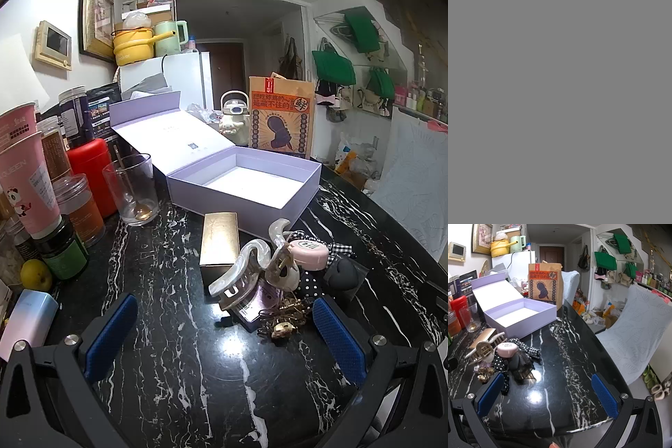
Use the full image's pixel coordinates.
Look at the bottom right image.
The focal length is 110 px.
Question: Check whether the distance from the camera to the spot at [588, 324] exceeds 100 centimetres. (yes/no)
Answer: yes

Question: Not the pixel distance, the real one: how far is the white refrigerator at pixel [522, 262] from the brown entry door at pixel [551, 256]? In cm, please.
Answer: About 299.7 centimetres apart.

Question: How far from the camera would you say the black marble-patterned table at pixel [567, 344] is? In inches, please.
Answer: Close to 11.8 inches.

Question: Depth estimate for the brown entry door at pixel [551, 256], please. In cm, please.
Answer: 306.4 centimetres or so.

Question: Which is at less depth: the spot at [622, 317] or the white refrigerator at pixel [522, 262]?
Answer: The spot at [622, 317] is closest.

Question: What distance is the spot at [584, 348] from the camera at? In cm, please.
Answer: It's about 29.1 centimetres away.

